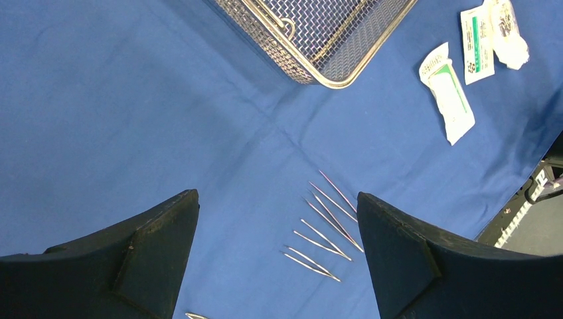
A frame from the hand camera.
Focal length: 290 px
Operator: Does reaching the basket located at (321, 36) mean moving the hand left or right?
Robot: right
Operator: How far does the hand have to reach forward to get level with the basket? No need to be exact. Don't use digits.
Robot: twenty-one centimetres
